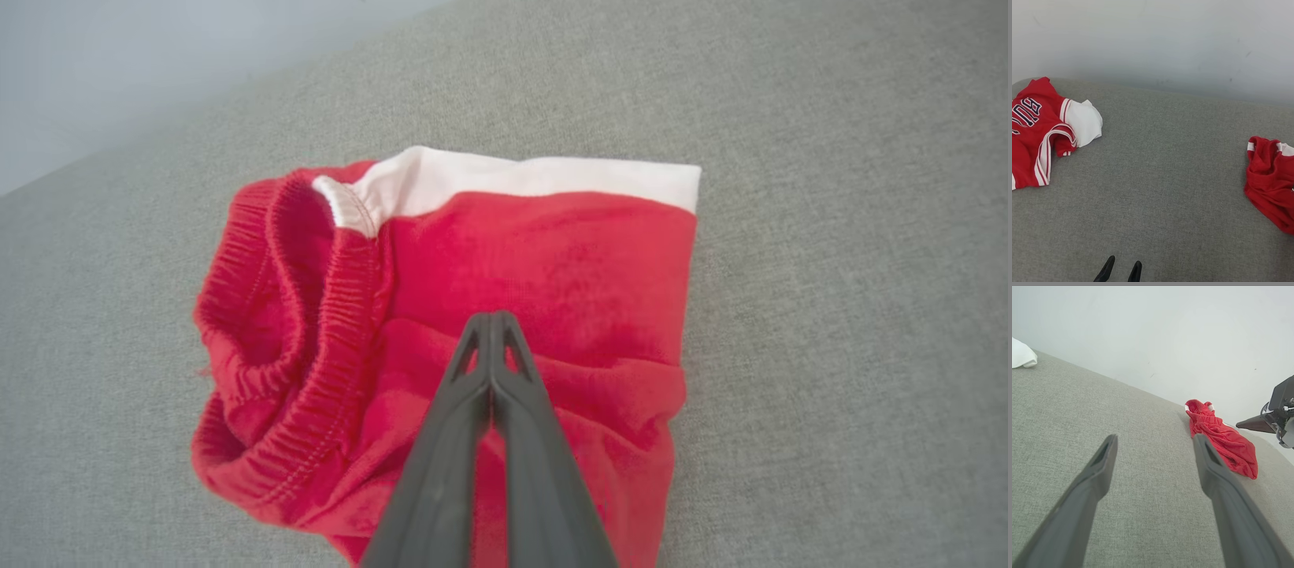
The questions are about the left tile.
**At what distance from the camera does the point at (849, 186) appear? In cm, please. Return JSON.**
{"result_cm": 15.4}

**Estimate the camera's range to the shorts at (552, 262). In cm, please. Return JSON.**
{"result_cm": 14.5}

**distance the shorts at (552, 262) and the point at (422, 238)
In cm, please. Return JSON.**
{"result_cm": 5.3}

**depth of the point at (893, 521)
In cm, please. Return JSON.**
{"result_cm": 12.1}

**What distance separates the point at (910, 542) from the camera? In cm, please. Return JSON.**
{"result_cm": 11.9}

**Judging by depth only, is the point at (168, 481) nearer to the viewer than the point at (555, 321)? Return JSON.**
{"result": false}

